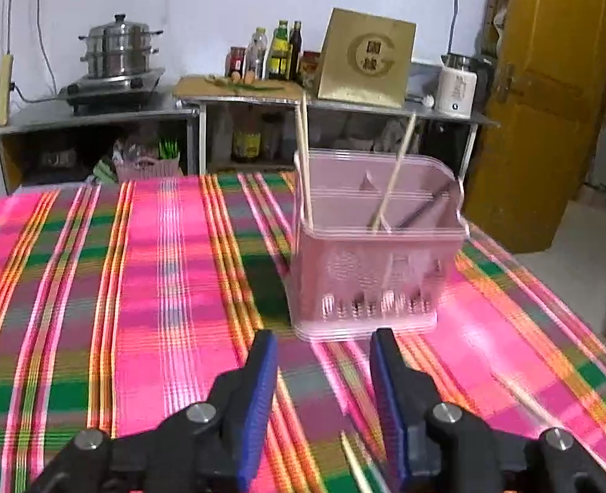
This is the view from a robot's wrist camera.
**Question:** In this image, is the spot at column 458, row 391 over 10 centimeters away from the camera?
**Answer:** yep

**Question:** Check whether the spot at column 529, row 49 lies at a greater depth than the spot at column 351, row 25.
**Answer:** yep

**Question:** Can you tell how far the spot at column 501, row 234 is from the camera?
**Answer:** 174.7 centimeters

